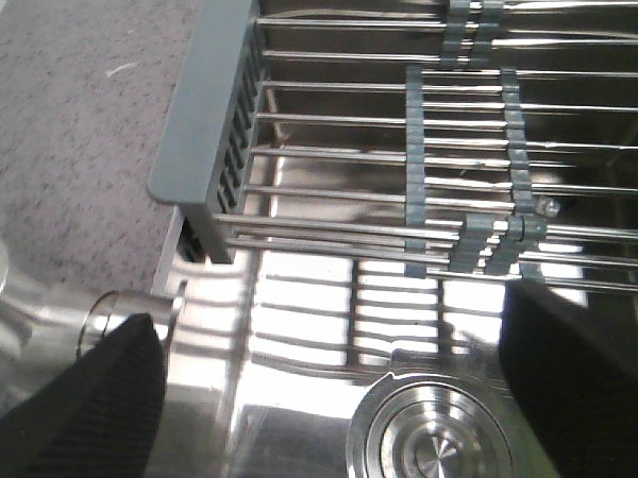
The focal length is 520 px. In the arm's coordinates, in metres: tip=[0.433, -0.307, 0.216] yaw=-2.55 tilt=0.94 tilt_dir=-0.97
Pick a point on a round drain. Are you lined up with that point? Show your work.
Round drain: at (423, 429)
Spot straight below the gripper: (278, 423)
Error right in the image ≈ 0.110 m
Error up in the image ≈ 0.024 m
Image right, in the arm's axes = (cos(yaw), sin(yaw)) = (cos(-2.55), sin(-2.55)) = (-0.830, -0.558)
Image up, in the arm's axes = (-sin(yaw), cos(yaw)) = (0.558, -0.830)
Move = error right × image right + error up × image up = 0.110 × (-0.830, -0.558) + 0.024 × (0.558, -0.830) = (-0.078, -0.081) m
New position = tip + move = (0.433, -0.307) + (-0.078, -0.081) = (0.355, -0.388) m
Distance to move = √((-0.078)² + (-0.081)²) = 0.112 m
Lined up (within 0.02 m)? 0.112 ≥ 0.02, so no
